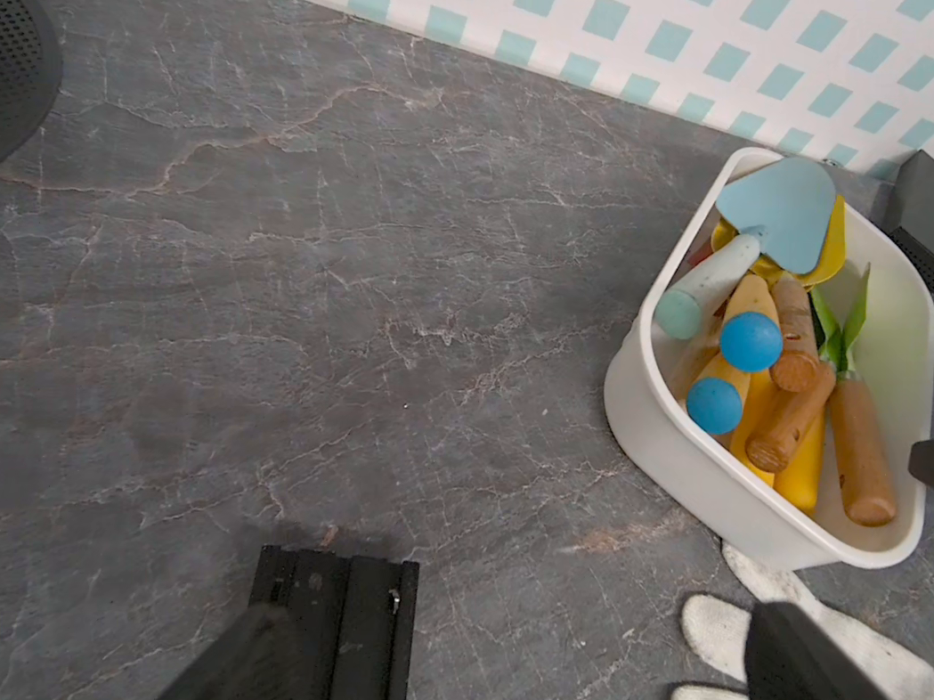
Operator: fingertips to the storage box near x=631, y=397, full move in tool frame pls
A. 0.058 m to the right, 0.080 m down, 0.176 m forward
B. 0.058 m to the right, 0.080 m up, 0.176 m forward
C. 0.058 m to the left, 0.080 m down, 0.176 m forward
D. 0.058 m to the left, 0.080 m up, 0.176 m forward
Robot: A
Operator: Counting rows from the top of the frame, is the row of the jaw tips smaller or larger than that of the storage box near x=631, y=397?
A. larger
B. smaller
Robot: A
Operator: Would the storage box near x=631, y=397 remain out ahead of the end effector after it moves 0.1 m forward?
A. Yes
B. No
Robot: A
